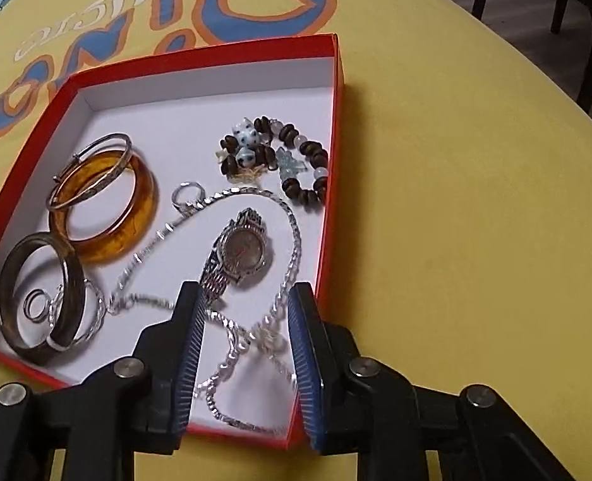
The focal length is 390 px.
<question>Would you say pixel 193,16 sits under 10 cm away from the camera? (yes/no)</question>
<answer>no</answer>
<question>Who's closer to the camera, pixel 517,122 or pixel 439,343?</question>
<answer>pixel 439,343</answer>
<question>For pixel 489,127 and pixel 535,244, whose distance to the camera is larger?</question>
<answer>pixel 489,127</answer>
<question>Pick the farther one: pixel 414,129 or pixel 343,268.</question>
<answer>pixel 414,129</answer>
